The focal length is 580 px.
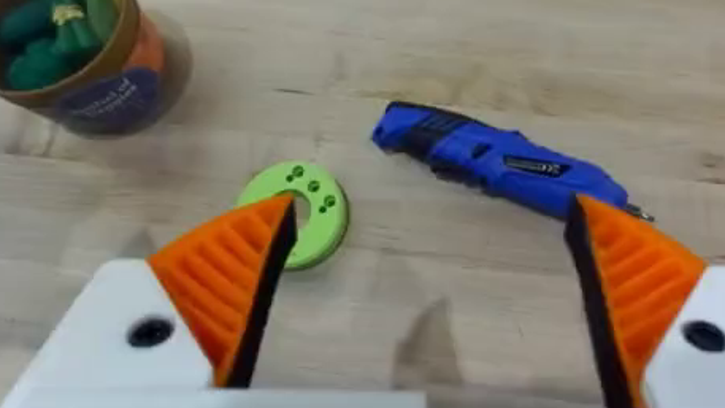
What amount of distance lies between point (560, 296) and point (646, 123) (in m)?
0.163

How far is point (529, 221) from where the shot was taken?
17.81 inches

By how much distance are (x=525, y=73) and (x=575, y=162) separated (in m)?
0.107

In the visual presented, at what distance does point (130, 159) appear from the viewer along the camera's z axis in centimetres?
52.5

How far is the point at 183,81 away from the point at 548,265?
0.359m

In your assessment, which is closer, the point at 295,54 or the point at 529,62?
the point at 529,62

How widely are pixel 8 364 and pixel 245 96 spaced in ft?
0.918

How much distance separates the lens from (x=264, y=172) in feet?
1.592

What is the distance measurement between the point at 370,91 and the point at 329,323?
20.0 centimetres

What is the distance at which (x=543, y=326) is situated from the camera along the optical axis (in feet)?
1.405

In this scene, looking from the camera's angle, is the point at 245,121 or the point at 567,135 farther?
the point at 245,121

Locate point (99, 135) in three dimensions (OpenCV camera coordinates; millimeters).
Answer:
(-232, -62, 536)

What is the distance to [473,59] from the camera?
1.644ft

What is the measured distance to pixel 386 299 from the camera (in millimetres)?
454

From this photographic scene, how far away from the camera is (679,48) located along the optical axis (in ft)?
1.553

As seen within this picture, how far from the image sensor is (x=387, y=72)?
1.675ft

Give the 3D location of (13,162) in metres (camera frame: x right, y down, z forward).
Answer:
(-0.306, -0.038, 0.542)

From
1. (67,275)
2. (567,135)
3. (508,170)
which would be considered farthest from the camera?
(67,275)

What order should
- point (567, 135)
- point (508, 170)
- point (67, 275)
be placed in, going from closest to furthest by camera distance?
point (508, 170) < point (567, 135) < point (67, 275)

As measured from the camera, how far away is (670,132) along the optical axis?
1.488ft

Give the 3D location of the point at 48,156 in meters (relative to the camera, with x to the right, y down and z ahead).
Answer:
(-0.275, -0.043, 0.538)

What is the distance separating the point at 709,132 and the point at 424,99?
0.780ft

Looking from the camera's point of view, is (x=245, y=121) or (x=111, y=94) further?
(x=245, y=121)
